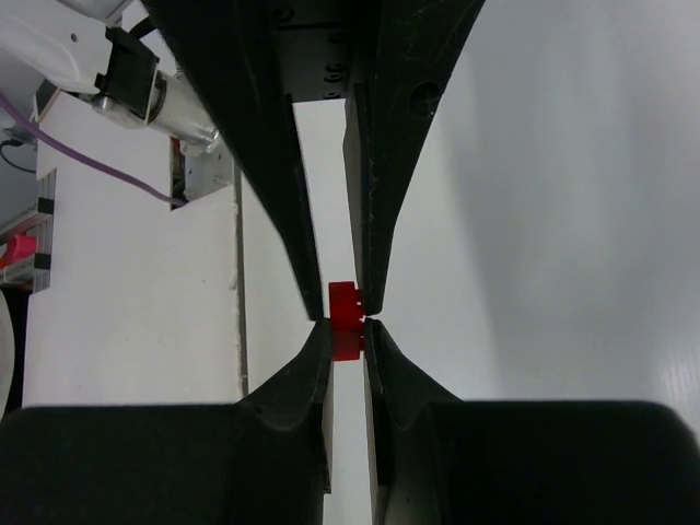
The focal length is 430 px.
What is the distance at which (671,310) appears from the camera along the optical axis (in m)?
0.26

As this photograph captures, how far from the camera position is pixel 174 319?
54.7 cm

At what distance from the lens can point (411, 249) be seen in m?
0.37

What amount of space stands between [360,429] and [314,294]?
27.6cm

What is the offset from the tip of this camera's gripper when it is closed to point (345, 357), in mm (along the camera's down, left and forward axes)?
(9, 2, -2)

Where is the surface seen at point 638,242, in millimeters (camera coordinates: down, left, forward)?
(-17, -182, 277)

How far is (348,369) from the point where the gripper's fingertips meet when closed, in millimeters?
254

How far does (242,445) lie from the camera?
3.9 cm

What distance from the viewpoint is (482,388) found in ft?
1.06

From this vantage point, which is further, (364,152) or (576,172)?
(576,172)

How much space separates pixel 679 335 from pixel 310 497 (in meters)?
0.28

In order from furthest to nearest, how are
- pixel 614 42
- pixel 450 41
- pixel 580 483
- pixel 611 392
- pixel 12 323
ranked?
1. pixel 12 323
2. pixel 614 42
3. pixel 611 392
4. pixel 450 41
5. pixel 580 483

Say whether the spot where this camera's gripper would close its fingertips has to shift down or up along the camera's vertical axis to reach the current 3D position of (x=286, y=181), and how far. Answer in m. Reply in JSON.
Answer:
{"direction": "up", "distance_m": 0.044}

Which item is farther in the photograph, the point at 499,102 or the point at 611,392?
the point at 499,102

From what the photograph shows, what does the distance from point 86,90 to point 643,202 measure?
48.4 cm

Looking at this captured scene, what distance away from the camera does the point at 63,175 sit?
807 millimetres

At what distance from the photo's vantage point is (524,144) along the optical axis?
1.066 ft

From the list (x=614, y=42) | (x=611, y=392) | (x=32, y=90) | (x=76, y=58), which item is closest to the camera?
(x=611, y=392)

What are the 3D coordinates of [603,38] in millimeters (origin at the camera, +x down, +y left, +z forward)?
(-163, -174, 302)

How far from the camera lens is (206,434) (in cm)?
3.3

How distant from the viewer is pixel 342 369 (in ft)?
1.30

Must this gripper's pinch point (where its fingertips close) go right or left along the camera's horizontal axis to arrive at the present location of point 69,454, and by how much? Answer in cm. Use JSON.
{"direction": "left", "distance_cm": 1.9}

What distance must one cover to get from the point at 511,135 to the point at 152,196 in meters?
0.50

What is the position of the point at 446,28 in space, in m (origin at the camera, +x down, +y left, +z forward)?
(-0.048, -0.018, 0.086)

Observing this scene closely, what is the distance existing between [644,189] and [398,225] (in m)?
0.18

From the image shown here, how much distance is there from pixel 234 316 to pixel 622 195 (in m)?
0.39

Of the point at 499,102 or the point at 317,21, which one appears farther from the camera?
the point at 499,102
